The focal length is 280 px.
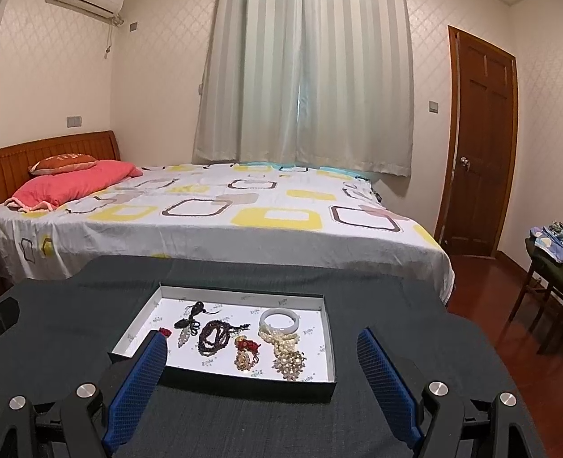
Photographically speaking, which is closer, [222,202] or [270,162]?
[222,202]

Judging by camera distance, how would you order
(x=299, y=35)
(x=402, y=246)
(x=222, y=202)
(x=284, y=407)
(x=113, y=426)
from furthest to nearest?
(x=299, y=35)
(x=222, y=202)
(x=402, y=246)
(x=284, y=407)
(x=113, y=426)

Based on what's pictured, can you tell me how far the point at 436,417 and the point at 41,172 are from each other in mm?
1823

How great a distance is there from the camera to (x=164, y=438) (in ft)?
0.74

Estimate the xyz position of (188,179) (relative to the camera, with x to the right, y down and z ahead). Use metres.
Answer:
(-0.513, -0.281, 1.454)

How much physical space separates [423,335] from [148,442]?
1.557ft

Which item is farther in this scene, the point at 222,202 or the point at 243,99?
the point at 243,99

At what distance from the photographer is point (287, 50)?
1696 millimetres

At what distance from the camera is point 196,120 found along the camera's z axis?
2.00 metres

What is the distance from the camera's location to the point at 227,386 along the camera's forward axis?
307 mm

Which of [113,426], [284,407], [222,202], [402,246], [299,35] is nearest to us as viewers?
[113,426]

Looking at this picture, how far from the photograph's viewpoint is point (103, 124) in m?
1.92

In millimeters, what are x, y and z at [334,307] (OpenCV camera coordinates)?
(107, 154, 524)

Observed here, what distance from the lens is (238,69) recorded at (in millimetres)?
1793

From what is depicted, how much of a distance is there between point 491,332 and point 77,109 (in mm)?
3211

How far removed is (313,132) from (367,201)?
2.962ft

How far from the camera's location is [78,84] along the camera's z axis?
4.945 feet

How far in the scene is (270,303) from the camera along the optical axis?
496 millimetres

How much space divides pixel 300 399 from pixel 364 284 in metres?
0.37

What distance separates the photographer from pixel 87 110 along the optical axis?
66.44 inches

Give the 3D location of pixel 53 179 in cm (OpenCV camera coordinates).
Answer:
(-120.2, -31.3, 107.9)

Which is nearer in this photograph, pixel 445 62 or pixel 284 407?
pixel 284 407

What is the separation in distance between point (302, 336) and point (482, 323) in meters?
1.45
